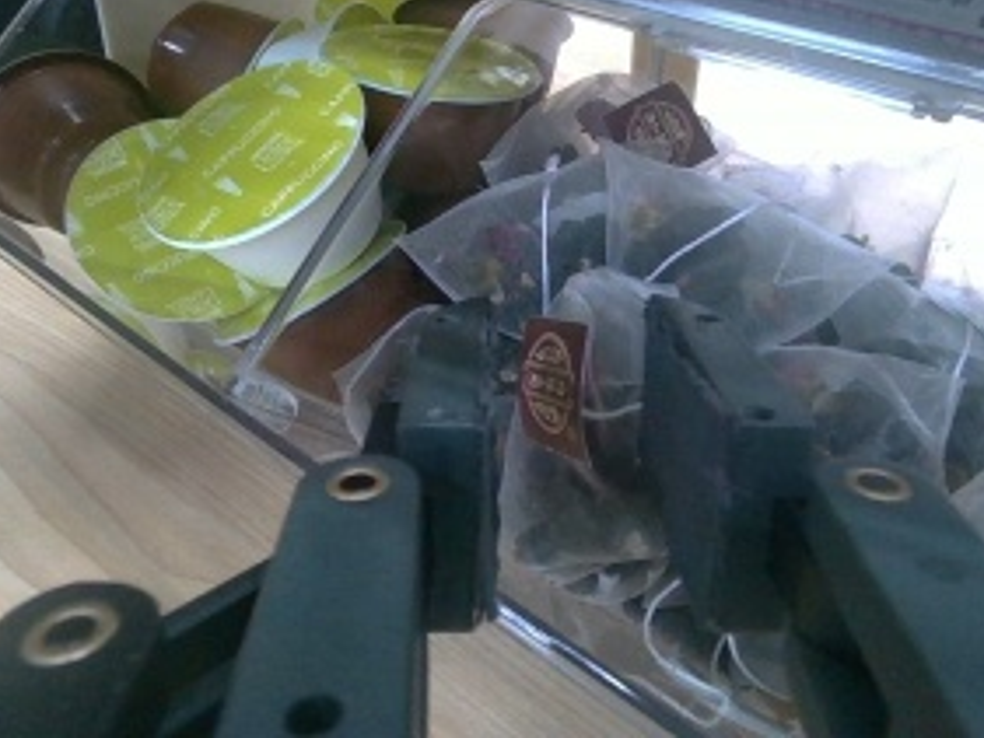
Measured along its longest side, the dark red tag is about 0.7 inches.
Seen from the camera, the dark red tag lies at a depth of 3.9 inches.
